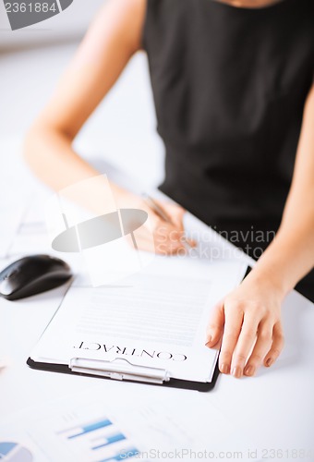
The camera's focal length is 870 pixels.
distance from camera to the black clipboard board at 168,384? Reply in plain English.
Roughly 1016 mm from the viewpoint.
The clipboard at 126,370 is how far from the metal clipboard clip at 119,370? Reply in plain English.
~9 mm
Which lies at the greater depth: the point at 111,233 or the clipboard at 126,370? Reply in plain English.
the point at 111,233
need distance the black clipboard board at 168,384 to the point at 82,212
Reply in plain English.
About 430 mm, straight-line.
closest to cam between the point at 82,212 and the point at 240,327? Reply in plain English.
Closer: the point at 240,327
